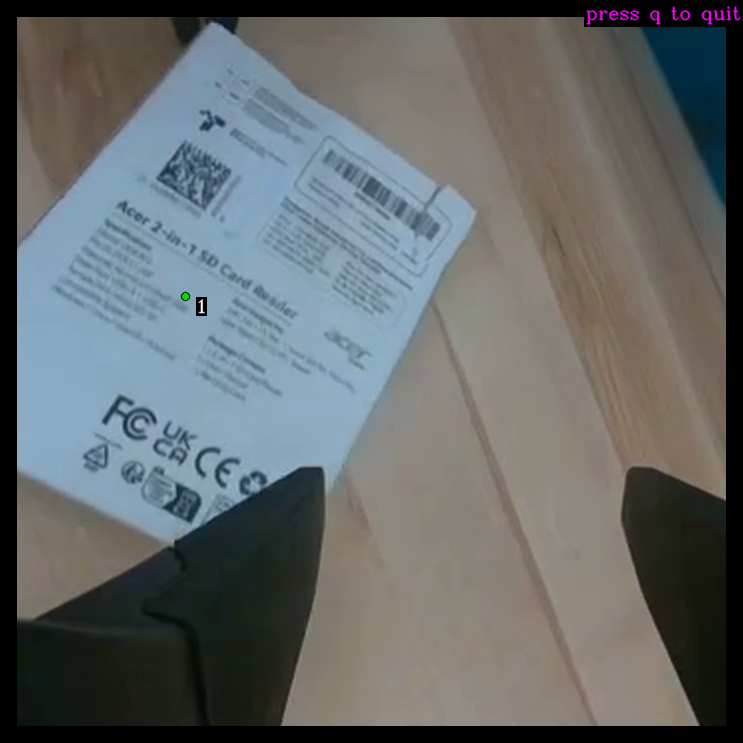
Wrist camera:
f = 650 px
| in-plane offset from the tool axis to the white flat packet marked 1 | left: 0.062 metres; up: 0.022 metres |
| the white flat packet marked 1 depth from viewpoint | 0.145 metres |
